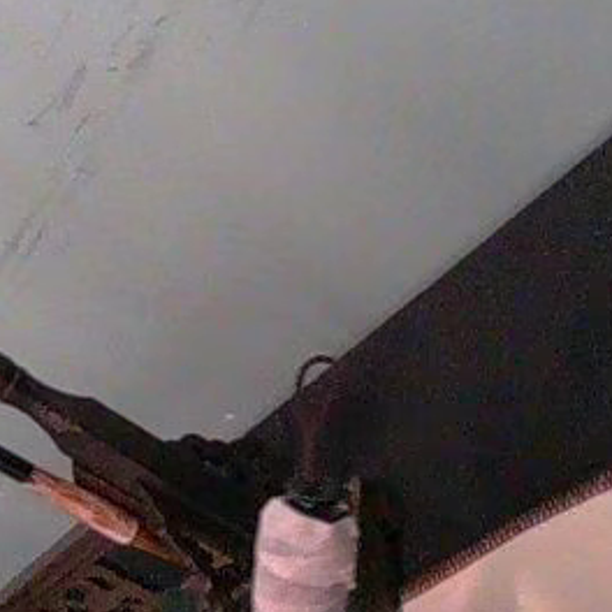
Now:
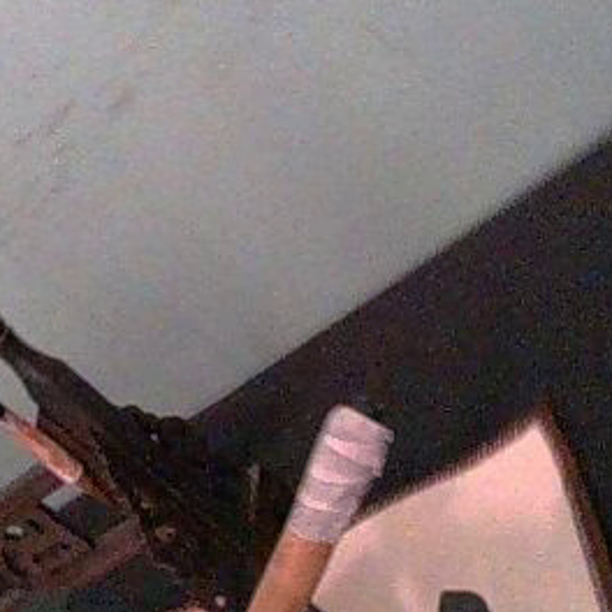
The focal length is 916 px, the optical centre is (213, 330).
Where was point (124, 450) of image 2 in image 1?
[182, 497]
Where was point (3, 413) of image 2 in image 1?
[30, 473]
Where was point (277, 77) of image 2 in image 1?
out of view
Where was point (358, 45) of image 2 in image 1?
out of view
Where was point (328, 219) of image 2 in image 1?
[410, 159]
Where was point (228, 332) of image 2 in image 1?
[308, 306]
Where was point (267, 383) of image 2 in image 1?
[362, 361]
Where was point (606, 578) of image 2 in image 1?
out of view
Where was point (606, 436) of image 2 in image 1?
out of view
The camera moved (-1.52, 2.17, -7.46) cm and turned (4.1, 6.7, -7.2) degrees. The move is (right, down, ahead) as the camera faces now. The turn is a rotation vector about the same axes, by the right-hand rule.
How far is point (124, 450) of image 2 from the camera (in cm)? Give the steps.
Match in image 1: (182, 497)
Lens distortion: small
With the camera's turn undone = (182, 497) rotated by (-4.1, -6.7, 7.2) degrees = (47, 556)
Parallax in y = 556 − 450 = 106 px
Pixels from centre = 556 − 330 = 226 px
Depth = (focal length × move down − pixels from centre × move ahead) / parallax = (916 × 2.17 − 226 × (-7.46)) / 106 = (1987.72 − (-1685.96)) / 106 = 3673.68 / 106 = 34.7 cm
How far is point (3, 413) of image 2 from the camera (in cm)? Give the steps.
Match in image 1: (30, 473)
Lens distortion: small
With the camera's turn undone = (30, 473) rotated by (-4.1, -6.7, 7.2) degrees = (-109, 514)
Parallax in x = -109 − 3 = -112 px
Pixels from centre = -109 − 213 = -322 px
Depth = (focal length × move right − pixels from centre × move ahead) / parallax = (916 × (-1.52) − (-322) × (-7.46)) / (-112) = (-1392.32 − 2402.12) / (-112) = -3794.44 / (-112) = 33.9 cm
